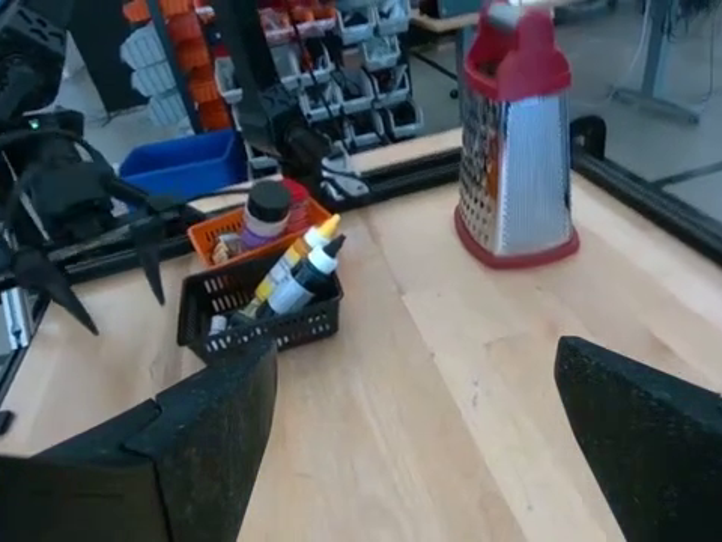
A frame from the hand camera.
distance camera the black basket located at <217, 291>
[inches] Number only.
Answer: 20.9
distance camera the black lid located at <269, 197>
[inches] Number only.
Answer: 20.6
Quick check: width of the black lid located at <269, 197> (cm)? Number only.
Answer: 4.4
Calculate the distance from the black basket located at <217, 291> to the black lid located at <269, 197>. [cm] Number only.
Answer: 11.6
